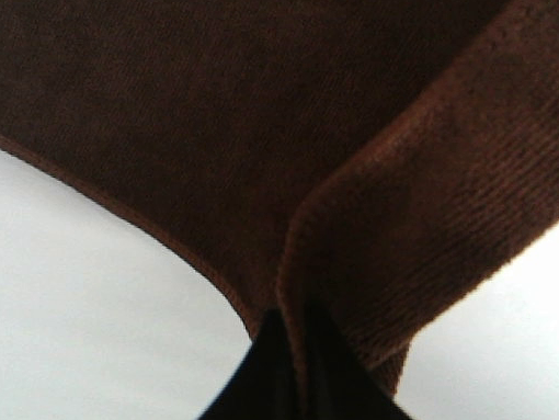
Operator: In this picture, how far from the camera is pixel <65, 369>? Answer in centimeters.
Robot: 21.5 cm.
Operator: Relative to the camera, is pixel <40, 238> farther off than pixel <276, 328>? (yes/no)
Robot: Yes.
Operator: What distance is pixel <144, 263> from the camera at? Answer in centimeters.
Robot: 20.3 cm.
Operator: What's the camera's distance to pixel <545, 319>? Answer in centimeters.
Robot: 19.9 cm.
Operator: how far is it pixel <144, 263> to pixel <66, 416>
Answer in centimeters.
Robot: 7.3 cm.
